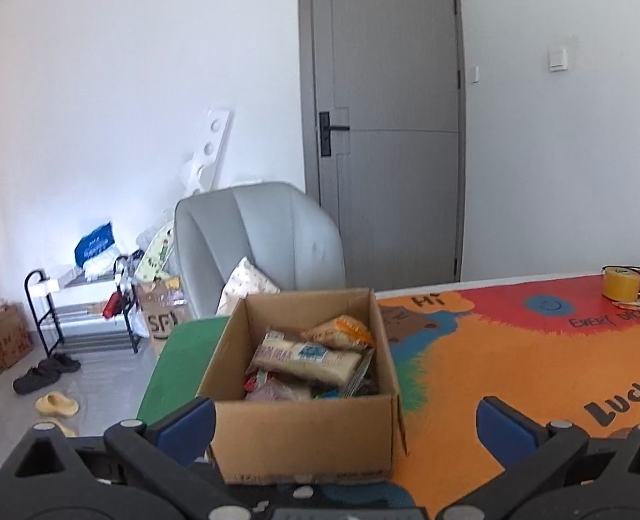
Operator: i need the depth for pixel <213, 343>
Use metres.
Robot: 0.58 m
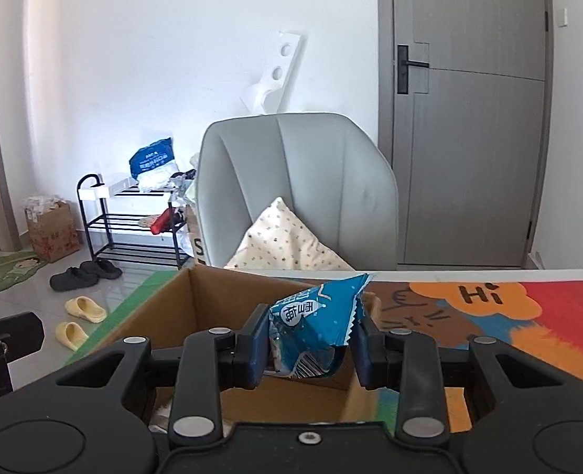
Operator: i need the depth for pixel <190, 158>
Use metres.
Robot: 2.04 m
